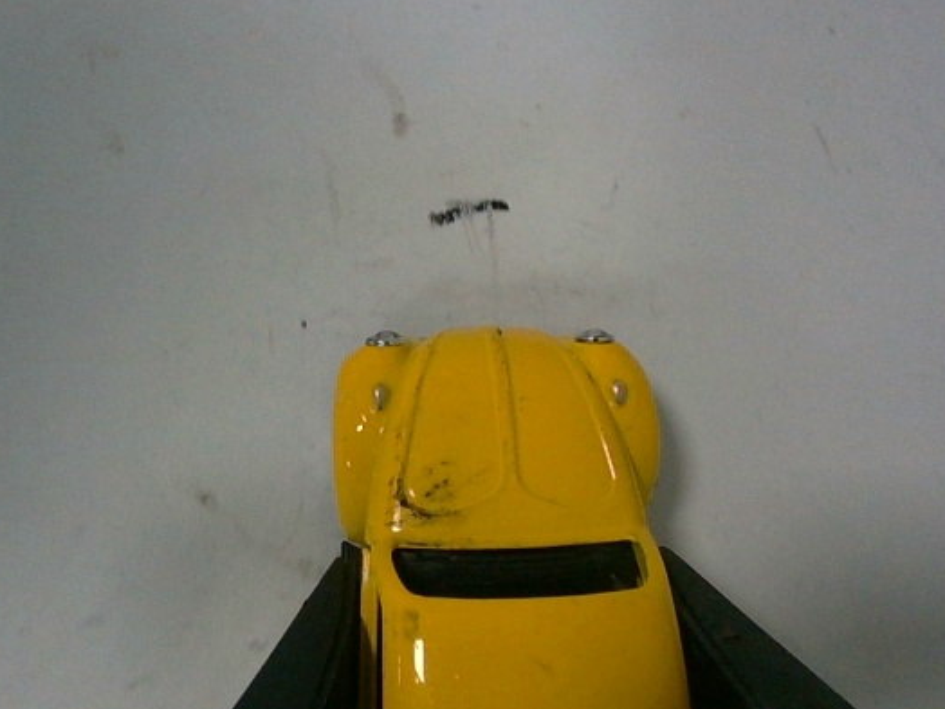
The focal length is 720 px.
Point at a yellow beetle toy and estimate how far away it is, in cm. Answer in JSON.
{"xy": [507, 569], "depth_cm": 8.6}
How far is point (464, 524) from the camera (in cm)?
8.9
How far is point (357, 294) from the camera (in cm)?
13.1
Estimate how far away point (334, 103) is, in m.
0.14
